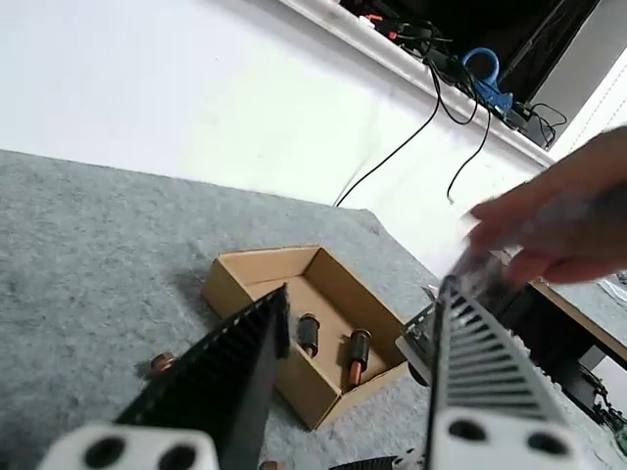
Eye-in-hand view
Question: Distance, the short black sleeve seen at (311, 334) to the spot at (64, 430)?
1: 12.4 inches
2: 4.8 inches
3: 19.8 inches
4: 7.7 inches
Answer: 4

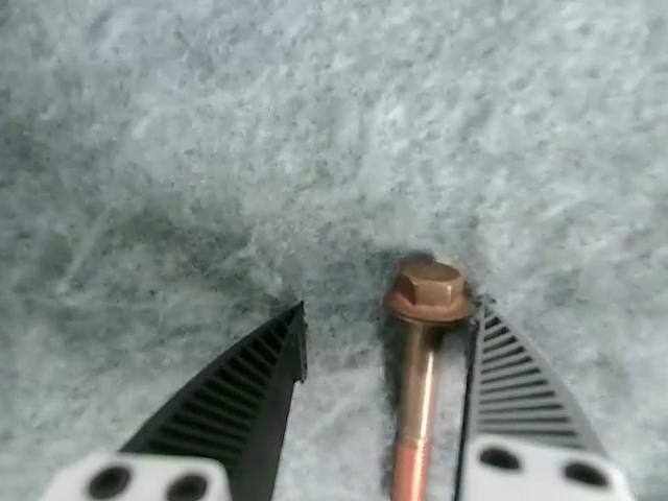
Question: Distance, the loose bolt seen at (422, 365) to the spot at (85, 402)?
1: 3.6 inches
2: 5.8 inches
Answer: 1

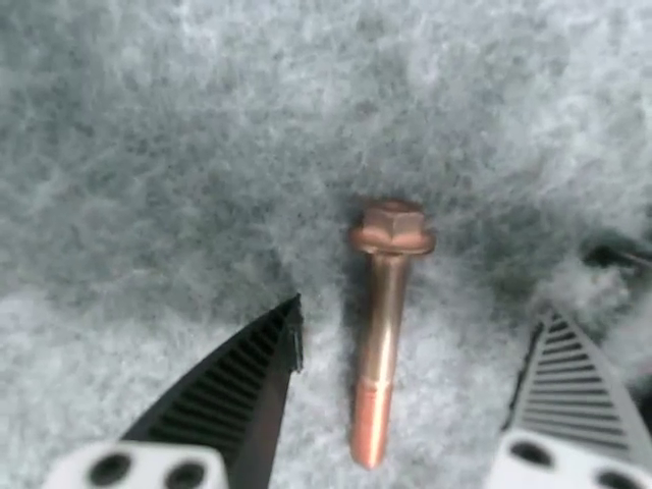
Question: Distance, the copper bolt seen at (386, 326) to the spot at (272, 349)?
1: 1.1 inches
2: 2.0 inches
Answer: 1

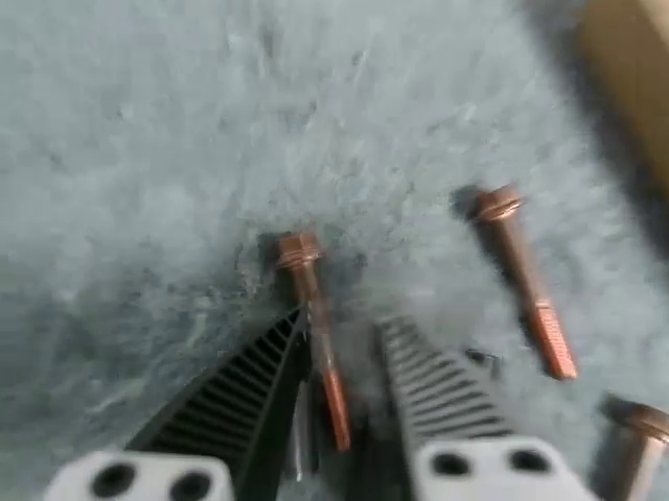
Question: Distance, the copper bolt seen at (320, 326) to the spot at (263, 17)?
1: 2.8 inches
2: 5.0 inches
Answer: 2

